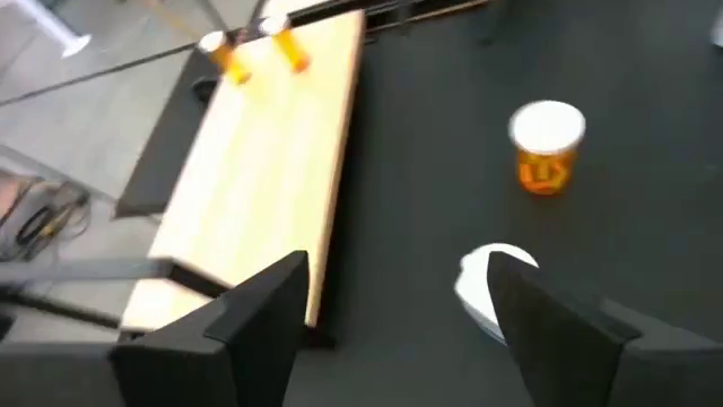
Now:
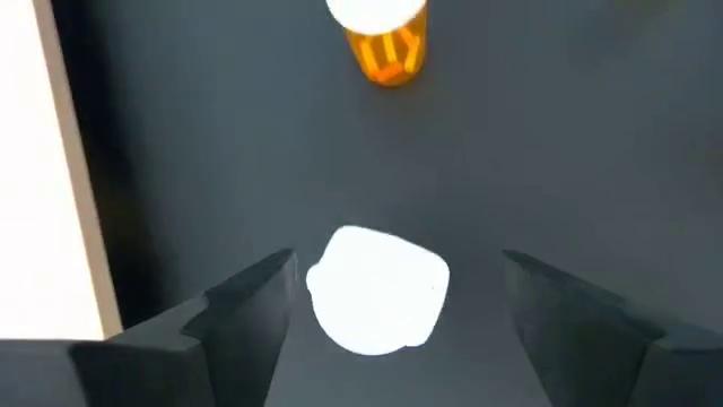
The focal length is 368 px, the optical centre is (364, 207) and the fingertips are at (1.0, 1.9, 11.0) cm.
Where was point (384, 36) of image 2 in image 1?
[542, 163]
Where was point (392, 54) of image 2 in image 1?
[545, 175]
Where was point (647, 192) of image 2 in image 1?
out of view
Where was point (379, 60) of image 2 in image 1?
[534, 177]
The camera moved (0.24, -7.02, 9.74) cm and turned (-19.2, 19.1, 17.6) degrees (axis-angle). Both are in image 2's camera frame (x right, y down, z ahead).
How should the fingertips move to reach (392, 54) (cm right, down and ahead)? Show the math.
Match in image 1: (545, 175)
Lens distortion: small
With the camera's turn undone = (545, 175) rotated by (19.2, -19.1, -17.6) degrees = (385, 15)
Shift in y = 15 - 54 = -39 px
Pixels from centre = 15 - 207 = -192 px
Depth = (focal length * move down - pixels from centre * move ahead) / shift = (368 * (-7.02) - (-192) * 9.74) / (-39) = (-2583.36 - (-1870.08)) / (-39) = -713.28 / (-39) = 18.3 cm
Right of the camera = (x - centre x) * depth / focal length = (392 - 364) * 18.3 / 368 = 1.4 cm
Down from the camera = (y - centre y) * depth / focal length = (54 - 207) * 18.3 / 368 = -7.6 cm
Offset = (right, down, depth) - fingertips = (1.4, -7.6, 18.3) - (1.0, 1.9, 11.0) = (0.4, -9.5, 7.3) cm
Between the fingers? no
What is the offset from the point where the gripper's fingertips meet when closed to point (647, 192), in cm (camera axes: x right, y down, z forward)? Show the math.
Match in image 1: out of view, so can't triangulate
Depth ≈ 18.4 cm
Right of the camera ≈ 14.4 cm
Down from the camera ≈ -0.7 cm
Offset = (right, down, depth) - fingertips = (14.4, -0.7, 18.4) - (1.0, 1.9, 11.0) = (13.4, -2.6, 7.4) cm
Between the fingers? no
